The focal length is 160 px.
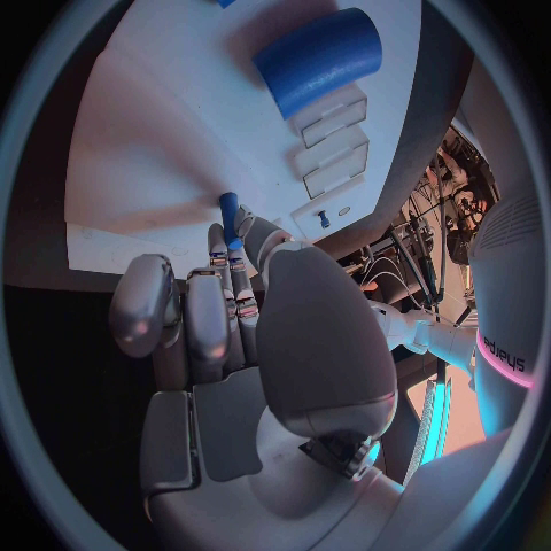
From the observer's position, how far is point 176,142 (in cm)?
7.7

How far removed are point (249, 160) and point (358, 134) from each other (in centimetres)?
9.3

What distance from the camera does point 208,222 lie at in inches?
6.44

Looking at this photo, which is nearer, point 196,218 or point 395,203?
point 196,218

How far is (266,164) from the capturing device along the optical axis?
12.5 centimetres

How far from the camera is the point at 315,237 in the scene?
0.308m

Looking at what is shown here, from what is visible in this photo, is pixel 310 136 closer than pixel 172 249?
Yes

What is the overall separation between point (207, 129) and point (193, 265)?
7.78 inches

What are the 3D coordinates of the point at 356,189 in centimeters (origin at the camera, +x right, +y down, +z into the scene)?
(12.7, -10.2, 19.7)

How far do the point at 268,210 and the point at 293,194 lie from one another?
35 millimetres

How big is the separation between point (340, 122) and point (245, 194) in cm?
10.3

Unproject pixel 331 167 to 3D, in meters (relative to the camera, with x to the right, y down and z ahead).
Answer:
(0.055, -0.080, 0.124)

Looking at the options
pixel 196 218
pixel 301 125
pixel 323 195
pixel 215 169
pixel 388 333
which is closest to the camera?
pixel 301 125

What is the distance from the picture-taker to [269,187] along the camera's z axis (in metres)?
0.152

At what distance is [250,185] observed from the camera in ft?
0.460

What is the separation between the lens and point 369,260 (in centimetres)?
122.1

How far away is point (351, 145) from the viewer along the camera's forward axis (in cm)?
10.3
